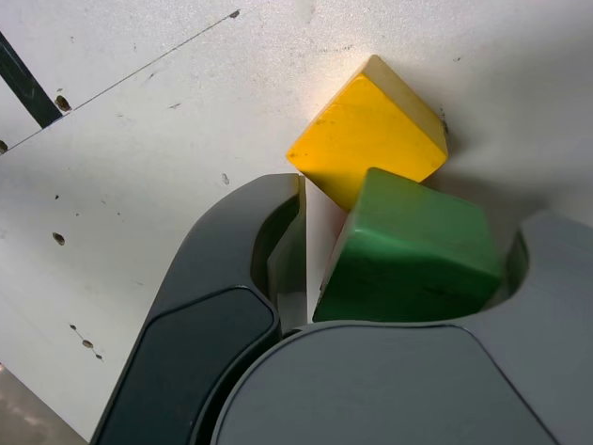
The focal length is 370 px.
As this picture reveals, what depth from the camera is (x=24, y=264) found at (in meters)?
0.28

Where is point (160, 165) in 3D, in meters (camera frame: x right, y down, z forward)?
(-0.072, -0.030, 0.192)

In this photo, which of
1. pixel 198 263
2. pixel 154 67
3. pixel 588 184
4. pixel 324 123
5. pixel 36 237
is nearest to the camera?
pixel 198 263

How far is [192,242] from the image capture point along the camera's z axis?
89mm

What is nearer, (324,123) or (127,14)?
(324,123)

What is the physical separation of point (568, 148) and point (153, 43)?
0.17 metres

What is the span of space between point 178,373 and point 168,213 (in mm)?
158

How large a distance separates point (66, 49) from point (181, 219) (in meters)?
0.10

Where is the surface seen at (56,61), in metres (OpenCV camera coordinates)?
(-0.118, -0.079, 0.178)

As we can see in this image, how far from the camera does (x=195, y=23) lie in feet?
0.49

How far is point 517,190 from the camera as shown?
150 millimetres

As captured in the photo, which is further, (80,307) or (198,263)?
(80,307)

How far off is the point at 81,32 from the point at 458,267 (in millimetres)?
187

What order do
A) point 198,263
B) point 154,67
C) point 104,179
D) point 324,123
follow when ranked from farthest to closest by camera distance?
1. point 104,179
2. point 154,67
3. point 324,123
4. point 198,263

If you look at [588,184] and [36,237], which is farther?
[36,237]

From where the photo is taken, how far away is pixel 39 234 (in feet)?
0.82

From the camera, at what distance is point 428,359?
0.188ft

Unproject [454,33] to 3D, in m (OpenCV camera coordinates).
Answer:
(0.055, -0.066, 0.128)

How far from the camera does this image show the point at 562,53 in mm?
123

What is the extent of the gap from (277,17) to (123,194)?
0.13 meters

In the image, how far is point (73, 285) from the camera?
0.27 metres

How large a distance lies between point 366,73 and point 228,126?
0.08 m

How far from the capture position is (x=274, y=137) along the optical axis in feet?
0.55
